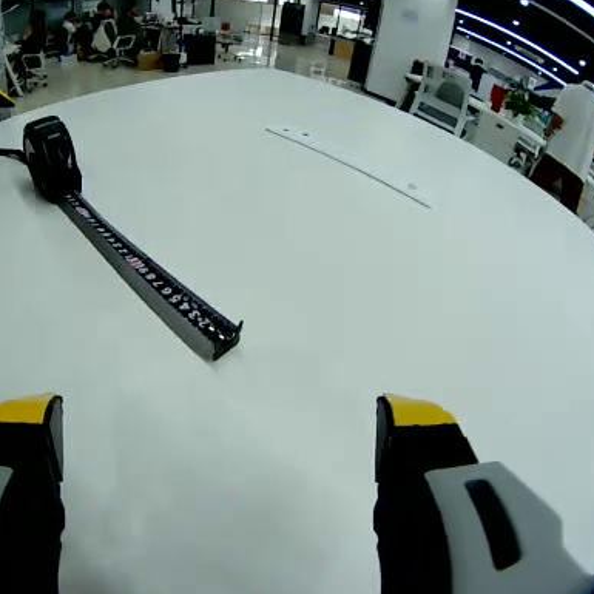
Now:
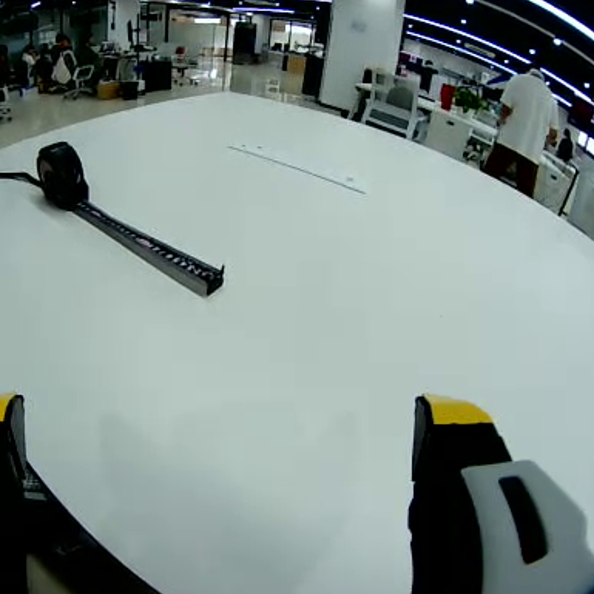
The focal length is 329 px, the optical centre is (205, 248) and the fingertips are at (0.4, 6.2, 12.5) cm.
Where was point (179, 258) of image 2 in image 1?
[180, 296]
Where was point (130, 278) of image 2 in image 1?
[118, 315]
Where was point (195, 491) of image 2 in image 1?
out of view
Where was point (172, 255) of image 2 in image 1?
[171, 289]
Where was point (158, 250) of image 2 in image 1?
[153, 279]
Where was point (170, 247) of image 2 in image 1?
[170, 277]
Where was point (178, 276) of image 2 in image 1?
[177, 326]
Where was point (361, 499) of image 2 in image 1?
out of view
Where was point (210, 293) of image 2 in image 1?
[219, 357]
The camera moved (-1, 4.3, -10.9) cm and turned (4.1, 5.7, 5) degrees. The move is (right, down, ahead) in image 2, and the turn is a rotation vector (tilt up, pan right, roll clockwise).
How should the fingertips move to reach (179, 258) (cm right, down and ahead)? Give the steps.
In image 1: (180, 296)
Lens distortion: small
With the camera's turn undone = (180, 296) rotated by (-4.1, -5.7, -5) degrees = (152, 325)
Disparity in y = 325 - 258 = 67 px
Pixels from centre = 325 - 248 = 77 px
Depth = (focal length × move down - pixels from centre × move ahead) / disparity = (329 × 4.3 - 77 × (-10.9)) / 67 = (1414.7 - (-839.3)) / 67 = 2254 / 67 = 33.6 cm
Right of the camera = (x - centre x) × depth / focal length = (179 - 205) × 33.6 / 329 = -2.7 cm
Down from the camera = (y - centre y) × depth / focal length = (258 - 248) × 33.6 / 329 = 1.0 cm
Offset = (right, down, depth) - fingertips = (-2.7, 1.0, 33.6) - (0.4, 6.2, 12.5) = (-3.1, -5.2, 21.1) cm
Between the fingers? no
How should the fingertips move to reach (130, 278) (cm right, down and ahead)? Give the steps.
In image 1: (118, 315)
Lens distortion: small
With the camera's turn undone = (118, 315) rotated by (-4.1, -5.7, -5) degrees = (88, 352)
Disparity in y = 352 - 278 = 74 px
Pixels from centre = 352 - 248 = 104 px
Depth = (focal length × move down - pixels from centre × move ahead) / disparity = (329 × 4.3 - 104 × (-10.9)) / 74 = (1414.7 - (-1133.6)) / 74 = 2548.3 / 74 = 34.4 cm
Right of the camera ≈ -8.0 cm
Down from the camera ≈ 3.2 cm
Offset = (right, down, depth) - fingertips = (-8.0, 3.2, 34.4) - (0.4, 6.2, 12.5) = (-8.4, -3.0, 21.9) cm
Between the fingers? no
